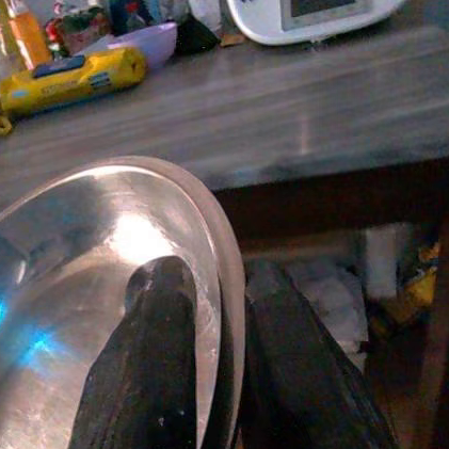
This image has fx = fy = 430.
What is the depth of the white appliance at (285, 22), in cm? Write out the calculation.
True size ≈ 20.2 cm
Edges: (235, 22), (377, 22)
Size in the image = 377 − 235 = 142 px
Distance = focal length × true size ÷ size in the image = 430 × 20.2 ÷ 142 = 61.2 cm
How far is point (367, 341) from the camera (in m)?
0.78
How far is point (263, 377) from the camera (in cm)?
6.8
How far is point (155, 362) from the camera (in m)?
0.07
